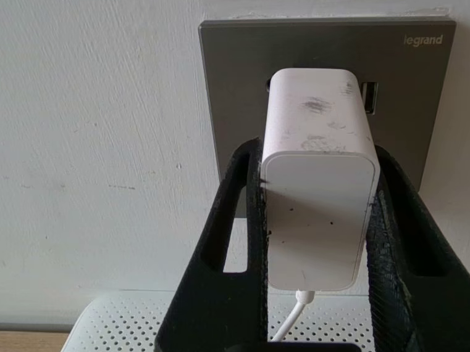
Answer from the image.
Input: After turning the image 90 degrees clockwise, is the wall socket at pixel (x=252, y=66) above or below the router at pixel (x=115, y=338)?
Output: below
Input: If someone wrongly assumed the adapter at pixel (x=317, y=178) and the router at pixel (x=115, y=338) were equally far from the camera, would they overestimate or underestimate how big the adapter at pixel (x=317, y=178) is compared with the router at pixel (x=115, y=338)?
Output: overestimate
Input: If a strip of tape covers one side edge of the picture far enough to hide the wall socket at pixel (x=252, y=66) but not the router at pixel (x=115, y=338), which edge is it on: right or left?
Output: right
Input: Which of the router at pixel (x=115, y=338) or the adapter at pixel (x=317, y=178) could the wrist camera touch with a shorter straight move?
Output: the adapter
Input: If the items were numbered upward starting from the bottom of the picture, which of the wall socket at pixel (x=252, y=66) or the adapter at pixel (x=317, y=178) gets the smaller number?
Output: the adapter
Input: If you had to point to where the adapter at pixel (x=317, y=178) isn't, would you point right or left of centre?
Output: left
